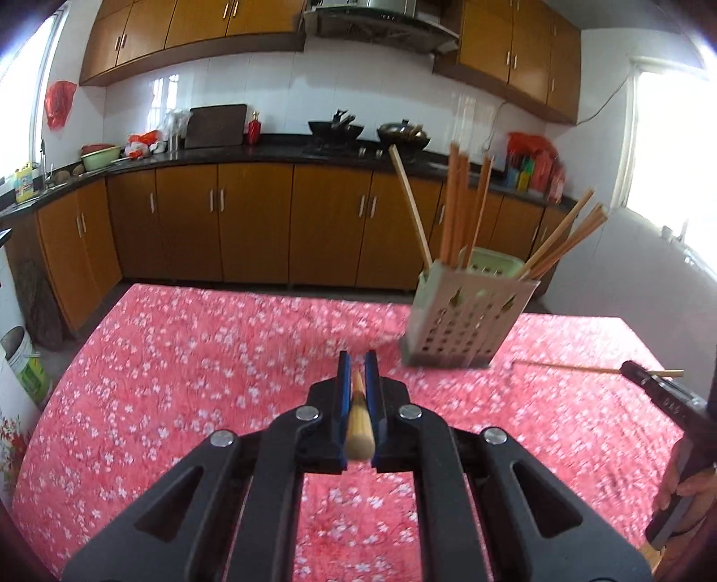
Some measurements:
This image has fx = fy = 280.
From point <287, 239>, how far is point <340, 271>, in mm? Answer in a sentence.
Point <287, 239> and point <340, 271> are 343mm apart.
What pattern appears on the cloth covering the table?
The cloth has a pattern of small, pale flowers.
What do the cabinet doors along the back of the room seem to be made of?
The cabinet doors seem to be made of brown wood or a wood-look material.
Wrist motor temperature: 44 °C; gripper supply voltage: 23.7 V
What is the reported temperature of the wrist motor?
44 °C
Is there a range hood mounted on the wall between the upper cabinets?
Yes, there is.
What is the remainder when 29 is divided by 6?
The remainder is 5.
